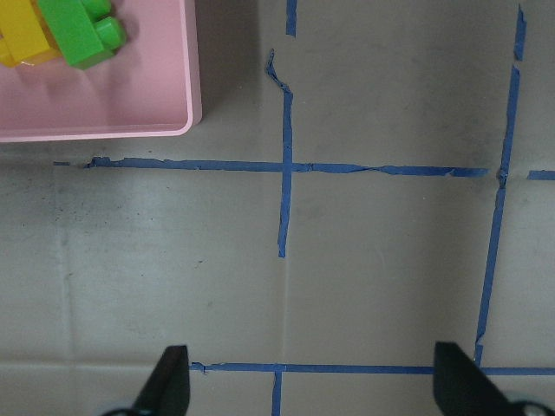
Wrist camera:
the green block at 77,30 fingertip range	0.370 m
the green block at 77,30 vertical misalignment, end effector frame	up: 0.199 m
